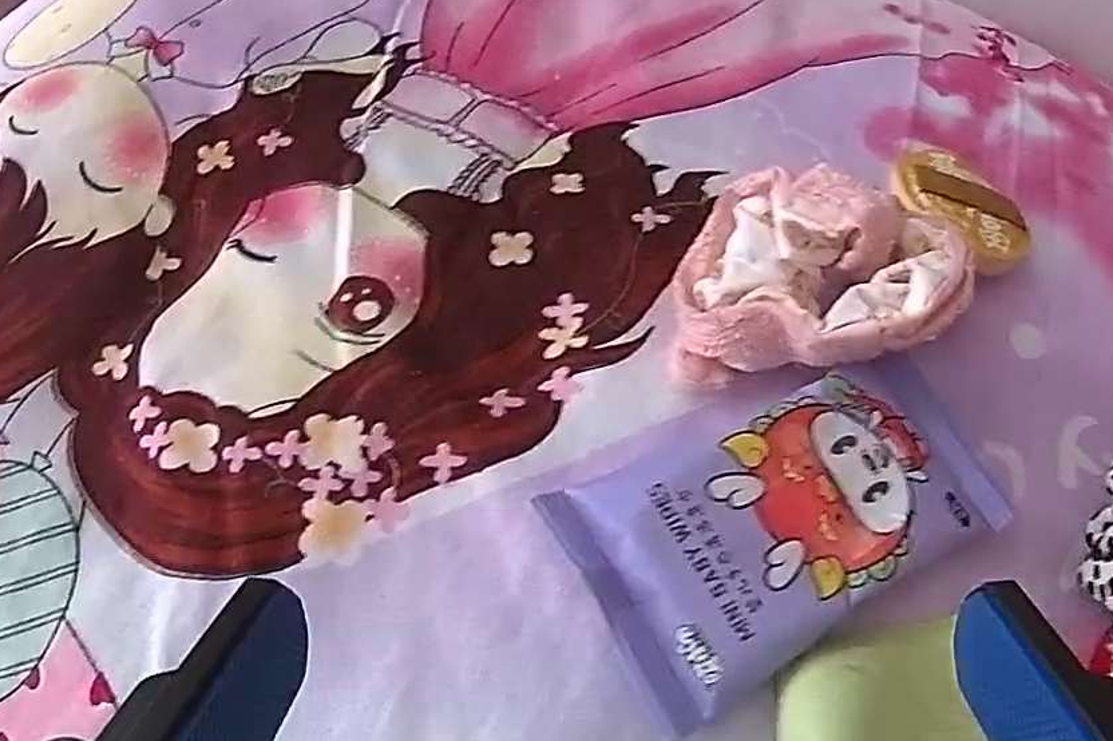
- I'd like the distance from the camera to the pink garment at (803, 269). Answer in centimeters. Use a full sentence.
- The pink garment at (803, 269) is at a depth of 21.0 centimeters.
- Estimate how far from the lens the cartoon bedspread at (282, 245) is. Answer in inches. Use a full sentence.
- The cartoon bedspread at (282, 245) appears at a camera distance of 9.0 inches.
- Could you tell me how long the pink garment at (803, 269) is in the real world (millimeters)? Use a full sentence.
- From one end to the other, the pink garment at (803, 269) is roughly 79 millimeters.
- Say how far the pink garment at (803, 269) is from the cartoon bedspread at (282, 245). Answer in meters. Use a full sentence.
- As the crow flies, the pink garment at (803, 269) to the cartoon bedspread at (282, 245) is 0.149 meters.
